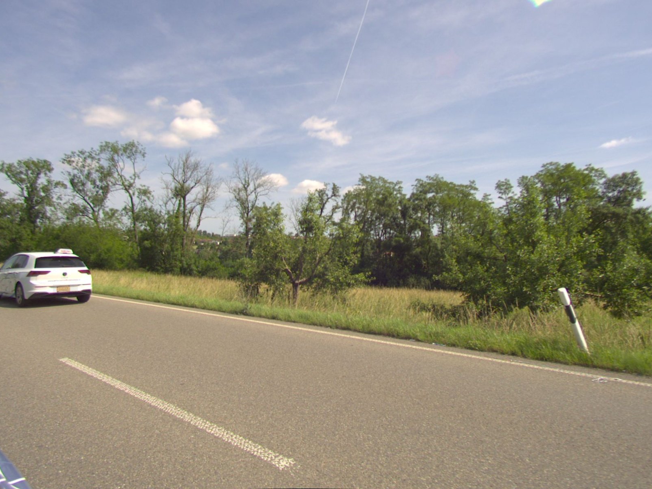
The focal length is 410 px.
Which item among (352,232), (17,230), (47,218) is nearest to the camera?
(352,232)

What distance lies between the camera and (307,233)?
54.1ft

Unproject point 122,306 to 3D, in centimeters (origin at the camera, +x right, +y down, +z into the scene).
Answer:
(-561, 165, 1092)

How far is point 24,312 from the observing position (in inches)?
381

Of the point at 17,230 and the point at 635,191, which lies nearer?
the point at 635,191

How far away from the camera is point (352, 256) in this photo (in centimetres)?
1612

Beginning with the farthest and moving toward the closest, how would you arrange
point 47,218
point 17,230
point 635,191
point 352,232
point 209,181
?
point 47,218
point 17,230
point 209,181
point 635,191
point 352,232

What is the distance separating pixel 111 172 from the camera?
227 feet

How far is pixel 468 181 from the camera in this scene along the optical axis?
56.3 meters

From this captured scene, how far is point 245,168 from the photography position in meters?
56.0

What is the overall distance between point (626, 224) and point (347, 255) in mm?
43822

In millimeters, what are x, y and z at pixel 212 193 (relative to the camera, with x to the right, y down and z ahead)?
(-19138, -8297, 67427)

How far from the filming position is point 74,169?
62.6 meters

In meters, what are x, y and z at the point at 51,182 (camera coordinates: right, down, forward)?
(-50.98, -11.19, 73.23)

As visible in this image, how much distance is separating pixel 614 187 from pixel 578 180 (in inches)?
170

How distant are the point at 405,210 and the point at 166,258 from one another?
111ft

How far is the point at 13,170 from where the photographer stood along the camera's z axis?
248ft

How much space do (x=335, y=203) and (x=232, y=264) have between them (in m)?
20.2

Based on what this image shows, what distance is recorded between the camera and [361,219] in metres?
69.1

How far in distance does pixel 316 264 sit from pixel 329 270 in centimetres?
228

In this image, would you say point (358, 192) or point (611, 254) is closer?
point (611, 254)

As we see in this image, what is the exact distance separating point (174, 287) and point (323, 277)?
23.6ft

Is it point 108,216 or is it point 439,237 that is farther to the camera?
point 108,216
